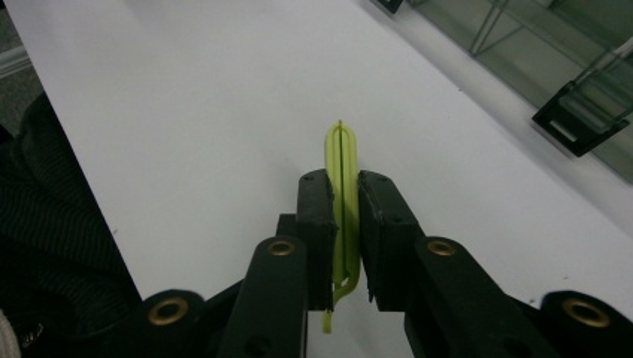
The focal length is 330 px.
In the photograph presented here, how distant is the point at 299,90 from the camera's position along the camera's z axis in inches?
6.61

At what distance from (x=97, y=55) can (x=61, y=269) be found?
0.378 ft

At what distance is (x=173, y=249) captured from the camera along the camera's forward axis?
13.4 cm

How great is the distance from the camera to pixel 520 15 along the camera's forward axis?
0.455 ft

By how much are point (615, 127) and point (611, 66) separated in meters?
0.023

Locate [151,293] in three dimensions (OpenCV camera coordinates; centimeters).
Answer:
(-6.4, 4.5, 12.7)

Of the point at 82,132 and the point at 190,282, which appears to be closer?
the point at 190,282

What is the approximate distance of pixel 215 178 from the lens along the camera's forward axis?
0.483 feet

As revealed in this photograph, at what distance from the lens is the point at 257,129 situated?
15.8 cm

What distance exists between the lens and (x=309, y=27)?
187 mm

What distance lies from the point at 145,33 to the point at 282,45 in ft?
0.265

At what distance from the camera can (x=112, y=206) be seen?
14.2 centimetres

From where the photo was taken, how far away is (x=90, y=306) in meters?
0.153

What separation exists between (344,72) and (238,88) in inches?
2.22

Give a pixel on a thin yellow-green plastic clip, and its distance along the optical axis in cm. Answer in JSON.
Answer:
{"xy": [341, 160], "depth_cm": 9.5}

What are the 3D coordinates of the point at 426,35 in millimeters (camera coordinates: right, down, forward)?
(63, -82, 184)

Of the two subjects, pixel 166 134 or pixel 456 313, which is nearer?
pixel 456 313

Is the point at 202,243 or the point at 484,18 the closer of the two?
the point at 202,243
